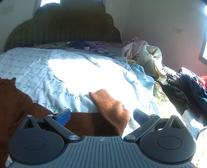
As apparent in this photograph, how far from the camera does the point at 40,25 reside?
82.0cm

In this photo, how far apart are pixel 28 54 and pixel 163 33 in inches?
80.77

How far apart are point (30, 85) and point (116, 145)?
0.361 metres

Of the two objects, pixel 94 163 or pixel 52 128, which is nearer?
pixel 94 163

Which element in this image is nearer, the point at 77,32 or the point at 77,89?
the point at 77,89

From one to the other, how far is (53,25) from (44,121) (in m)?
1.309

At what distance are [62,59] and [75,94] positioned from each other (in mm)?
291

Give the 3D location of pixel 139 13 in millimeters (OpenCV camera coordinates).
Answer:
(813, -1568, 1521)

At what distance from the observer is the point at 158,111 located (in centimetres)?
27.5

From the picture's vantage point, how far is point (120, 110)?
0.800 ft

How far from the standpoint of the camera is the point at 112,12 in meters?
1.469

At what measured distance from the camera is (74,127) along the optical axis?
0.632 feet

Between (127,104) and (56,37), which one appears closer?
(127,104)

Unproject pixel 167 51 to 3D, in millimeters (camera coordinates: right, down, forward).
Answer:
(1240, -668, 1432)

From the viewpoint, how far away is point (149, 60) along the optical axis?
593mm

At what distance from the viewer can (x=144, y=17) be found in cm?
149.6

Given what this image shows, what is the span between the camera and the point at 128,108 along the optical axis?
270mm

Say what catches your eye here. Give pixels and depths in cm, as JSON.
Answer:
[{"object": "white script-printed cover", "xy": [64, 72], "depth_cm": 39.7}, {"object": "green headboard", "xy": [64, 25], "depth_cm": 105.0}]
